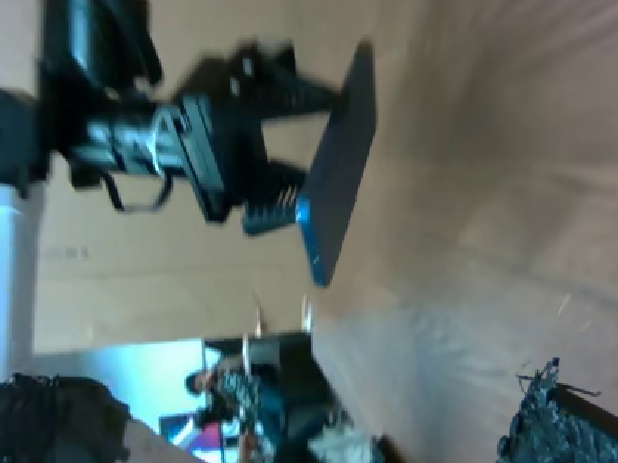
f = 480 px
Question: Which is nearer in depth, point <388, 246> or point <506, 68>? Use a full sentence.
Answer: Between point <388, 246> and point <506, 68>, the one more in the foreground is point <506, 68>.

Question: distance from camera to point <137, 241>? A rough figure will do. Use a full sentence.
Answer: The z-distance from the camera to point <137, 241> is 94cm.

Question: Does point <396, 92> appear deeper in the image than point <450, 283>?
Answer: yes

